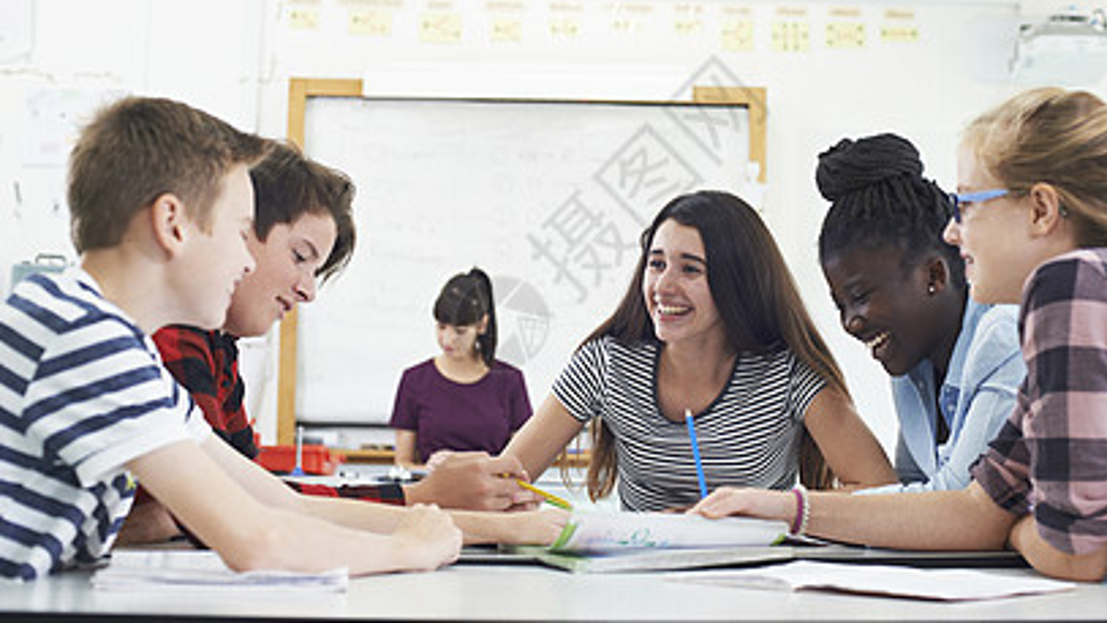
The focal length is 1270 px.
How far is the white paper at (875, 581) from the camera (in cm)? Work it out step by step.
Edges: (676, 573), (1051, 594)
Real size ≈ 32.7 cm
Size in the image = √((1051 − 676)² + (594 − 573)²) = 376 px
Depth = focal length × real size ÷ size in the image = 1270 × 32.7 ÷ 376 = 110.4 cm
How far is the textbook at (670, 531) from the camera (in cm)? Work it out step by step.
Edges: (563, 531), (788, 531)
Real size ≈ 24.1 cm
Size in the image = 788 − 563 = 225 px
Depth = focal length × real size ÷ size in the image = 1270 × 24.1 ÷ 225 = 136.0 cm
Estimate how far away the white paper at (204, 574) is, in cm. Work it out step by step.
Edges: (95, 572), (346, 572)
Real size ≈ 20.0 cm
Size in the image = 346 − 95 = 251 px
Depth = focal length × real size ÷ size in the image = 1270 × 20.0 ÷ 251 = 101.2 cm
